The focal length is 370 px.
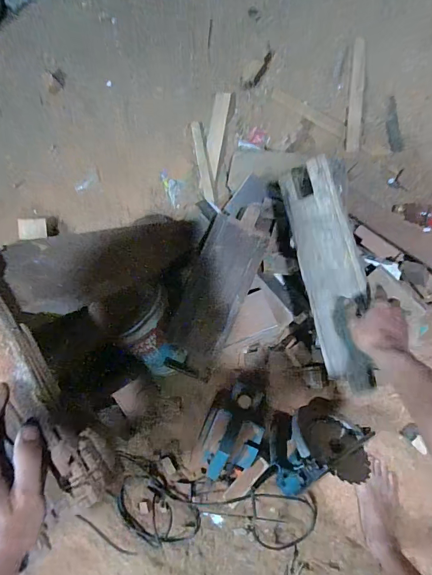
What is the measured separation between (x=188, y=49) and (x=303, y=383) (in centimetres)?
111.7

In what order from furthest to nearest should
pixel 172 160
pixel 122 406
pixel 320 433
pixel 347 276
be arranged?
pixel 172 160 > pixel 122 406 > pixel 320 433 > pixel 347 276

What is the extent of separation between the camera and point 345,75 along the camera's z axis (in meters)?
1.06

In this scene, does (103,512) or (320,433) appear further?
(103,512)

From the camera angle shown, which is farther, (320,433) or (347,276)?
(320,433)

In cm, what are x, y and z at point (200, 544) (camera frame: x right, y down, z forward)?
(-4.3, 72.1, 102.6)

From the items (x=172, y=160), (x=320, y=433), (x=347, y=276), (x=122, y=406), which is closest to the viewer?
(x=347, y=276)

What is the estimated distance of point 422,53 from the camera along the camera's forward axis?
3.458 feet

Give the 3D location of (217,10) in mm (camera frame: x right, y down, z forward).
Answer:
(5, -877, 1158)

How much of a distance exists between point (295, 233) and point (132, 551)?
1021 mm

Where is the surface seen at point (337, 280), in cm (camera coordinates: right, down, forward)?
(22.7, -1.3, 68.4)

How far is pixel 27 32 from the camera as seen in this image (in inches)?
50.68

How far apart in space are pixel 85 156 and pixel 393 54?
101.2cm

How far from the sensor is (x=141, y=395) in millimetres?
1002

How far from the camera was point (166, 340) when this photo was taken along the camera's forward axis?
85.6 cm

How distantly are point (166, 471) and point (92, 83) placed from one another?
4.212ft

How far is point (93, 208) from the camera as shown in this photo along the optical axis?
1282 mm

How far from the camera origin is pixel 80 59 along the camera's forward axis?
1.29 metres

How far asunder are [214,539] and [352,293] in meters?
0.82

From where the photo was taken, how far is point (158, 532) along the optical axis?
1.02 m

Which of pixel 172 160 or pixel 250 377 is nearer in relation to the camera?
pixel 250 377

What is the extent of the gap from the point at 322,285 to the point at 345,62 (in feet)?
2.52

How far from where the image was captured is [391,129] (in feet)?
3.38
